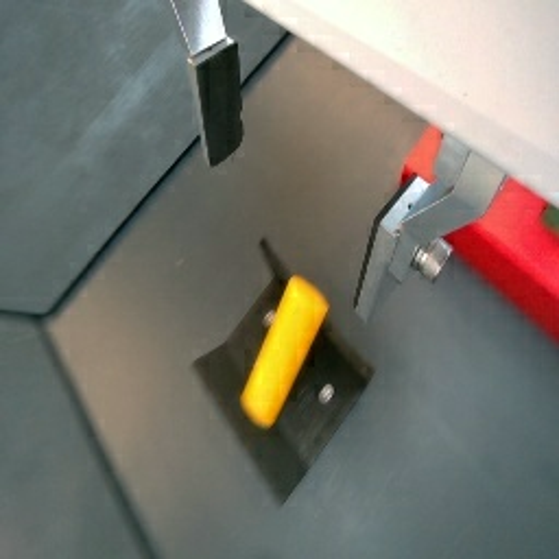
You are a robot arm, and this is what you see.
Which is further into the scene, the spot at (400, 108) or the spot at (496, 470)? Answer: The spot at (400, 108)
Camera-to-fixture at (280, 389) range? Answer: 28.5 cm
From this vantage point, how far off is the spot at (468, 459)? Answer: 28.4 cm
